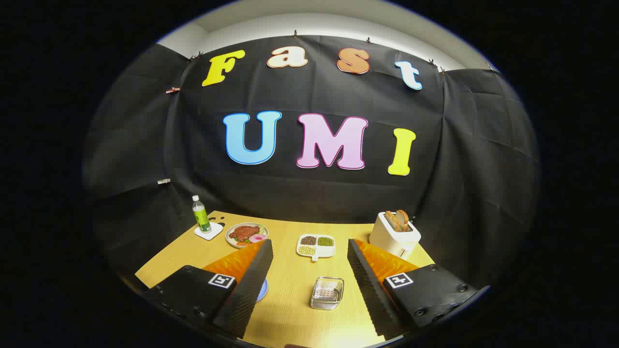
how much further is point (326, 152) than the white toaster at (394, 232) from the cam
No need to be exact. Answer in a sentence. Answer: The range offset of point (326, 152) beyond the white toaster at (394, 232) is 36 cm.
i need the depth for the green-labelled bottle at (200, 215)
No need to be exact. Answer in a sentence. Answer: The depth at the green-labelled bottle at (200, 215) is 59 cm.
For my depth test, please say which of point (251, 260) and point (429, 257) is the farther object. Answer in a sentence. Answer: Checking point (251, 260) against point (429, 257), the farther from the camera turns out to be point (429, 257).
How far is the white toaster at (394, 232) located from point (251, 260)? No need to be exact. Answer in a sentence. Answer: Measured in 3D, the distance from the white toaster at (394, 232) to point (251, 260) is 50 cm.
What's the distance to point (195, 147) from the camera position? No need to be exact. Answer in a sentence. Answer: Looking through the camera, point (195, 147) is about 76 cm away.
